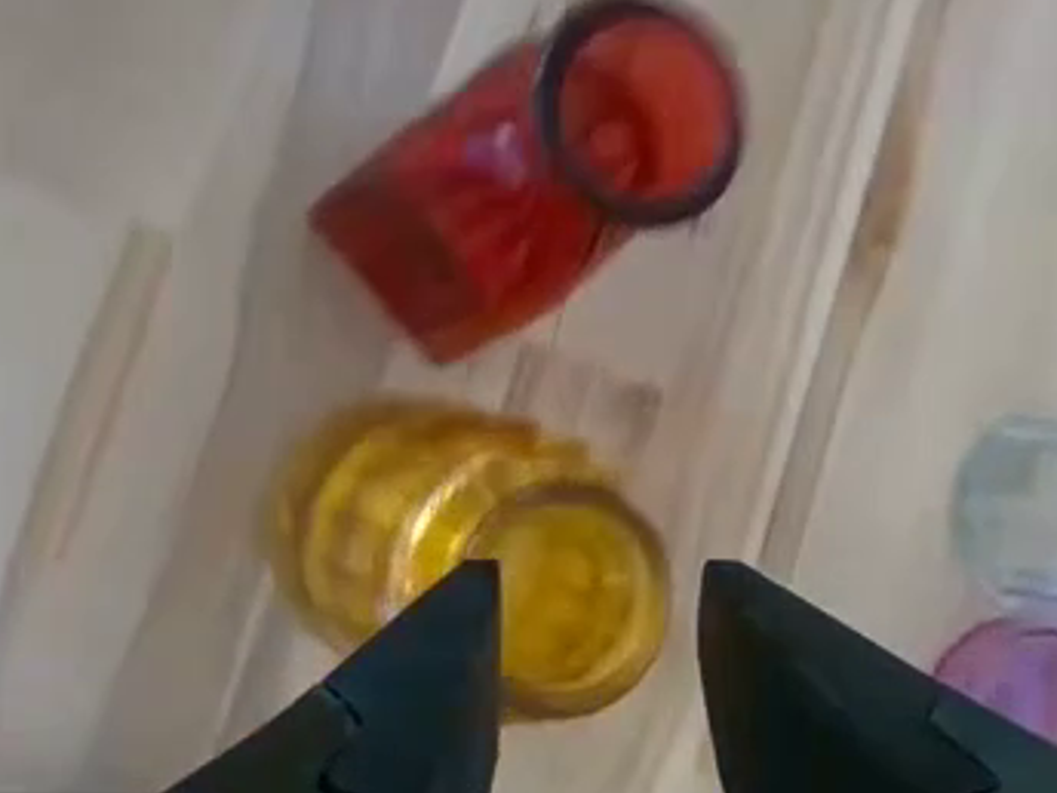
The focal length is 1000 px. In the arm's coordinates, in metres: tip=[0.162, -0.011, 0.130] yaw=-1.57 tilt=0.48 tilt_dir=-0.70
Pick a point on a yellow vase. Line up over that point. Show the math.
Yellow vase: pixel (431, 484)
Spot straight below the gripper: (378, 520)
Gap right in the image ≈ -0.006 m (as if seen from straight overhead; perspective puts the point's pixel right of the landing spot)
Gap up in the image ≈ 0.012 m
Image right, in the arm's axes = (cos(yaw), sin(yaw)) = (cos(-1.57), sin(-1.57)) = (0.001, -1.000)
Image up, in the arm's axes = (-sin(yaw), cos(yaw)) = (1.000, 0.001)
Move = gap right × image right + gap up × image up = -0.006 × (0.001, -1.000) + 0.012 × (1.000, 0.001) = (0.012, 0.006) m
New position = tip + move = (0.162, -0.011) + (0.012, 0.006) = (0.174, -0.005) m
Distance to move = √(0.012² + 0.006²) = 0.013 m
Lined up before moving (within 0.02 m)? 0.013 < 0.02, so yes
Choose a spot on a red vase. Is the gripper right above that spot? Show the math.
Red vase: pixel (573, 152)
Spot straight below the gripper: (378, 520)
Gap right in the image ≈ 0.011 m
Gap up in the image ≈ 0.063 m
Image right, in the arm's axes = (cos(yaw), sin(yaw)) = (cos(-1.57), sin(-1.57)) = (0.001, -1.000)
Image up, in the arm's axes = (-sin(yaw), cos(yaw)) = (1.000, 0.001)
Move = gap right × image right + gap up × image up = 0.011 × (0.001, -1.000) + 0.063 × (1.000, 0.001) = (0.063, -0.011) m
New position = tip + move = (0.162, -0.011) + (0.063, -0.011) = (0.225, -0.022) m
Distance to move = √(0.063² + (-0.011)²) = 0.064 m
Lined up (within 0.02 m)? 0.064 ≥ 0.02, so no
